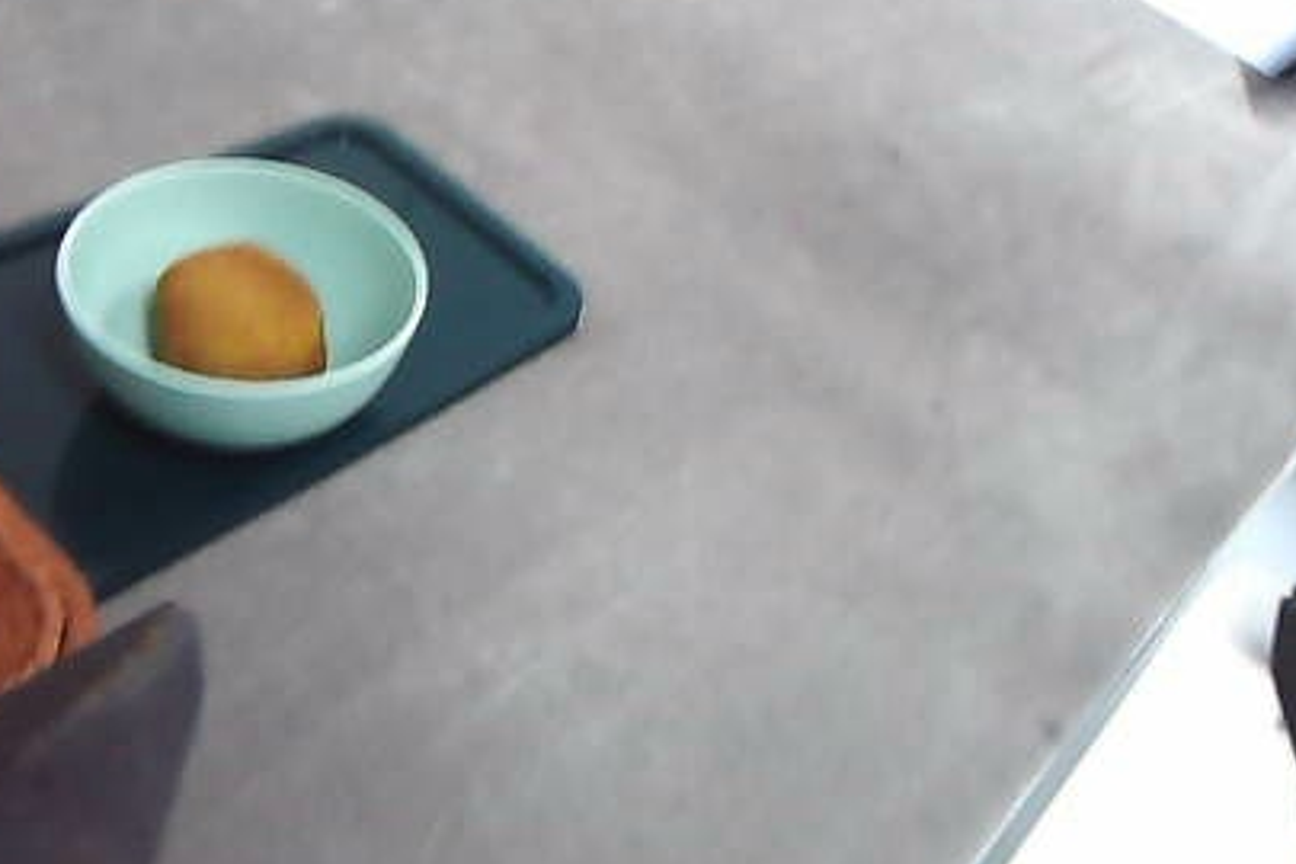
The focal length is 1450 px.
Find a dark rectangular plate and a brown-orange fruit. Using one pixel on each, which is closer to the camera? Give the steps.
Dark rectangular plate: at (481, 289), depth ~ 62.0 cm
Brown-orange fruit: at (235, 315), depth ~ 50.4 cm
Compare the depths: 50.4 < 62.0
Closer to the camera: brown-orange fruit
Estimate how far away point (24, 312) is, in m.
0.540
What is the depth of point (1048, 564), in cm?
59.7
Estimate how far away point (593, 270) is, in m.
0.655
